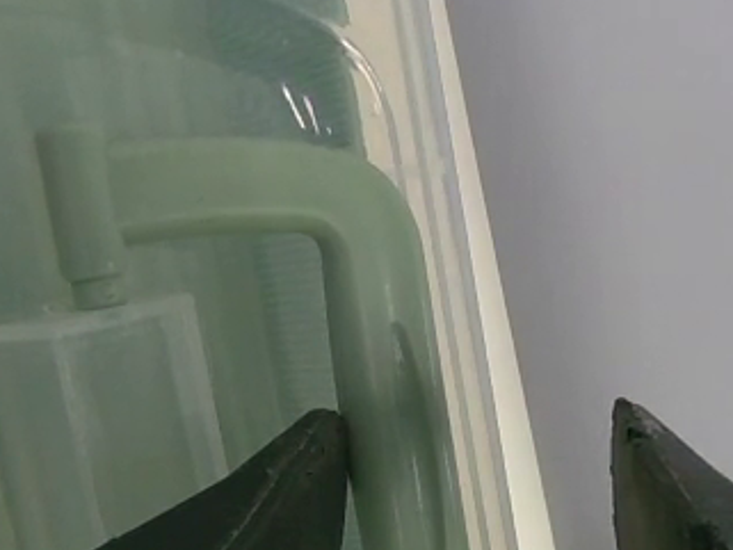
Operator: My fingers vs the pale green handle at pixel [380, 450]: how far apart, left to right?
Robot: left 0.014 m
